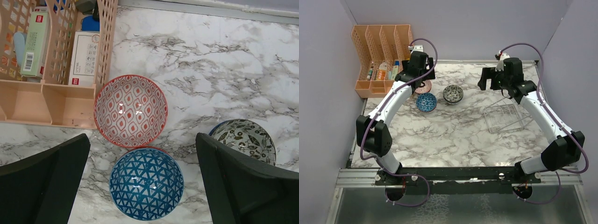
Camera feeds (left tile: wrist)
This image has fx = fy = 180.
Does the TCP fall short of the grey-black-white bowl at (247, 140) after 20 cm along its heading?
A. No
B. Yes
A
Does the end effector need a leftward or rightward shift to align with the pink-red bowl at (131, 110)?
A. right
B. left
B
Please estimate how far the pink-red bowl at (131, 110) lies ahead of the gripper tips along its pointing axis.
A. 26.1 cm
B. 13.7 cm
B
How much do the fingers need to go left or right to get in line with the grey-black-white bowl at (247, 140)?
A. 18.7 cm left
B. 18.7 cm right
B
